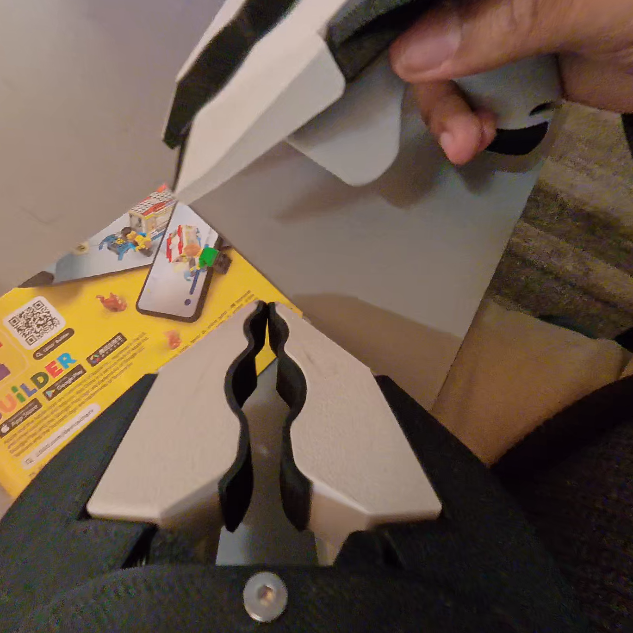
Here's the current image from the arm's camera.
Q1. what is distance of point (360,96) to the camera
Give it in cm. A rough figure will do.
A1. Approximately 12 cm.

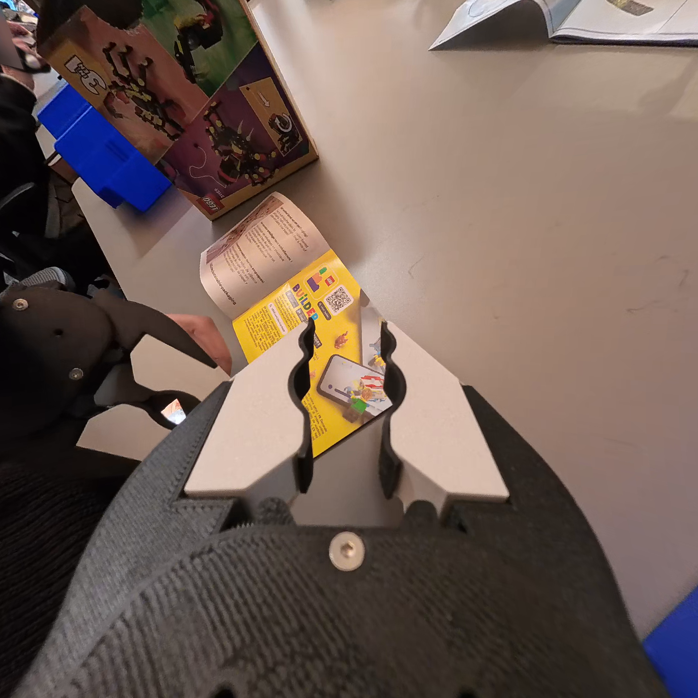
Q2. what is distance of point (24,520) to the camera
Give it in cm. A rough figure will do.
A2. Approximately 18 cm.

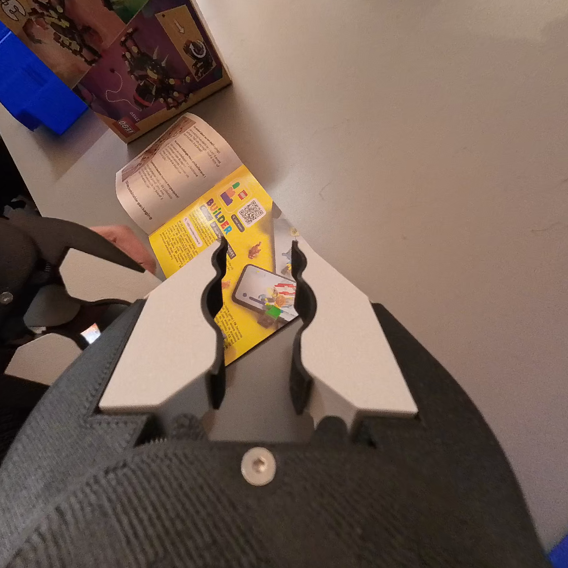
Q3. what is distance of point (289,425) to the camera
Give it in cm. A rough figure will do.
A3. Approximately 17 cm.

